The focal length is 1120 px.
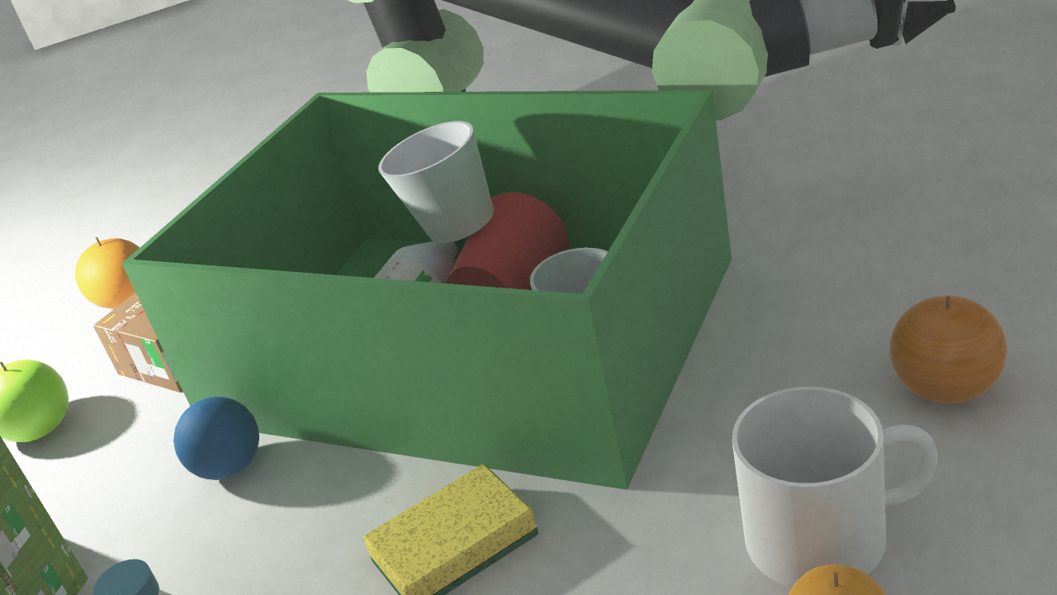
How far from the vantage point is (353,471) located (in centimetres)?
88.8

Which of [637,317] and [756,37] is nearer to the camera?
[637,317]

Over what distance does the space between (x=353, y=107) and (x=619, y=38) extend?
0.886ft

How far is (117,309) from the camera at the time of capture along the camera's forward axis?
3.451ft

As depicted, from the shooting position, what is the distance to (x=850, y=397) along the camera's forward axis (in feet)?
2.330

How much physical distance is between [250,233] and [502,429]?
1.112 feet

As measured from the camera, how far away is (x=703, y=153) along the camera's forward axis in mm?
922

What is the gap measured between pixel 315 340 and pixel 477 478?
0.163 m

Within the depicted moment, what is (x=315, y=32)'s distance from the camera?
1.774 metres

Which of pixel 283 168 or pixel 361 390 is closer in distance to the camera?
pixel 361 390

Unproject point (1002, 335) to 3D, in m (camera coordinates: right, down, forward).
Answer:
(0.335, 0.027, 0.789)

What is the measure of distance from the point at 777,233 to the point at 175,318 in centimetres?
54.3

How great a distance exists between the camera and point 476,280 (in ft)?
3.150

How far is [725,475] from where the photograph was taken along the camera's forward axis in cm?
80.4

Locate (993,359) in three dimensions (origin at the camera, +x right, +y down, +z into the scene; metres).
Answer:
(0.324, 0.043, 0.778)

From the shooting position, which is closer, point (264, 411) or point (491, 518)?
point (491, 518)

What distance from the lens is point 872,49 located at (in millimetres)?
1326
